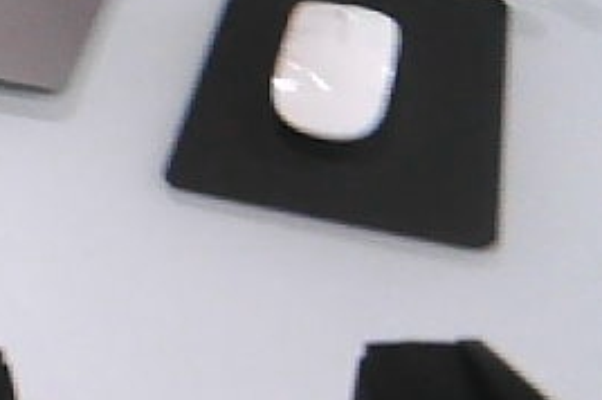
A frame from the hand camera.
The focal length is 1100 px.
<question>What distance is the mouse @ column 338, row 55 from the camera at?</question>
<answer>Roughly 57.7 cm from the viewpoint.</answer>
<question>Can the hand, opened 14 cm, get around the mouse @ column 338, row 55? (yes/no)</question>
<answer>Yes.</answer>
